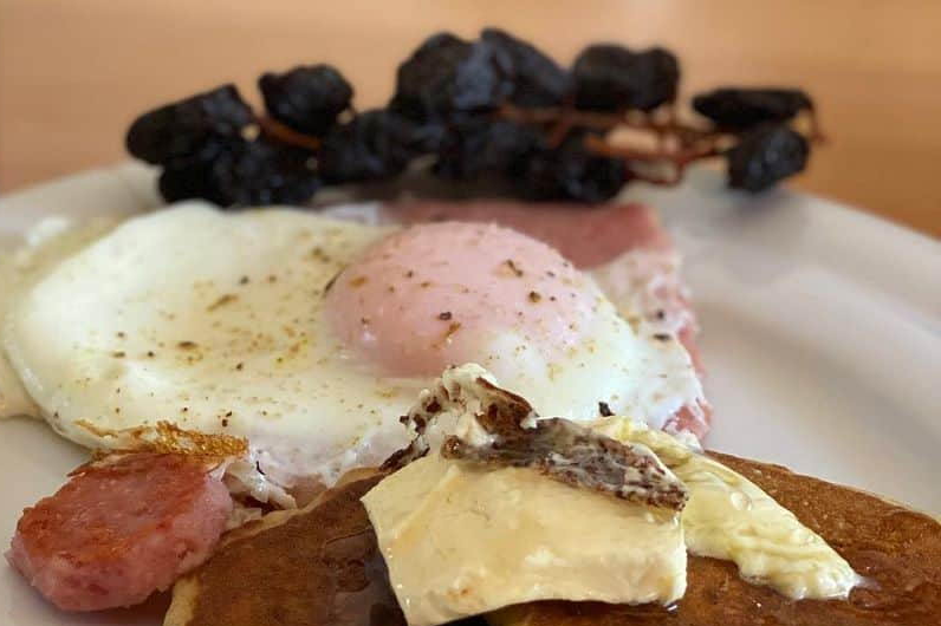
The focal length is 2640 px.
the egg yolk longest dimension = 1.6 inches.
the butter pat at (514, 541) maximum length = 1.5 inches.
